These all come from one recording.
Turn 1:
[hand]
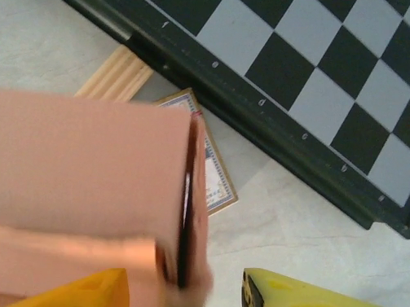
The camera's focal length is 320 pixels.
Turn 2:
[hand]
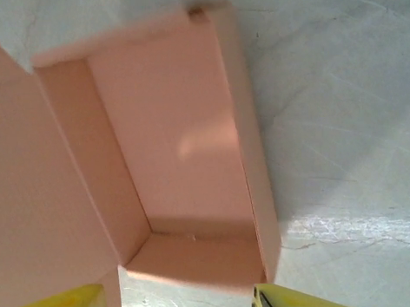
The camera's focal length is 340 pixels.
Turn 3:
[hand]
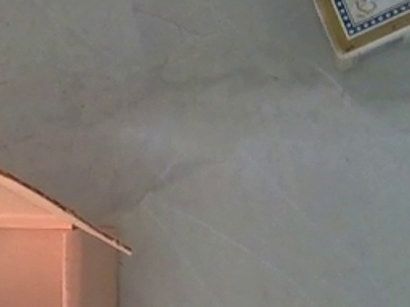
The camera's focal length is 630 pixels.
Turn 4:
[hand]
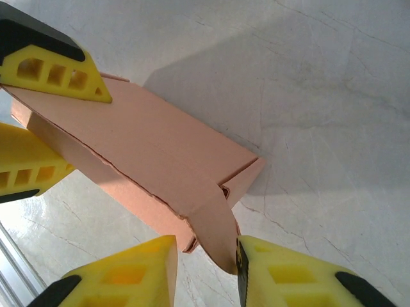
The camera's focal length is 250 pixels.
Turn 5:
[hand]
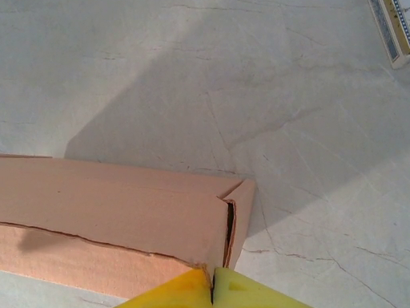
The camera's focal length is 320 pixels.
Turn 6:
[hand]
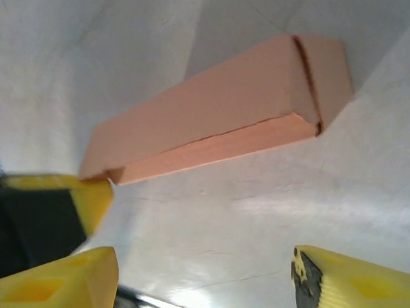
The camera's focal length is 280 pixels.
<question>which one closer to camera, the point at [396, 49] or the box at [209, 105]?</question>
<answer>box at [209, 105]</answer>
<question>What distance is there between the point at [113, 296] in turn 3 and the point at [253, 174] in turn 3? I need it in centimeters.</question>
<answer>6.3</answer>
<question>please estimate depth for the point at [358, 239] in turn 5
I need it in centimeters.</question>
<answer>19.0</answer>
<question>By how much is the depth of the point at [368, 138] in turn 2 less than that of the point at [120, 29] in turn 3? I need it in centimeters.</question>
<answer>3.9</answer>
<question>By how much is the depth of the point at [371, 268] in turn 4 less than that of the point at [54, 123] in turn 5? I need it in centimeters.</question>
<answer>5.7</answer>
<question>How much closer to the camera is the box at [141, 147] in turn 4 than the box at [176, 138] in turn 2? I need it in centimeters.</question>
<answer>10.1</answer>
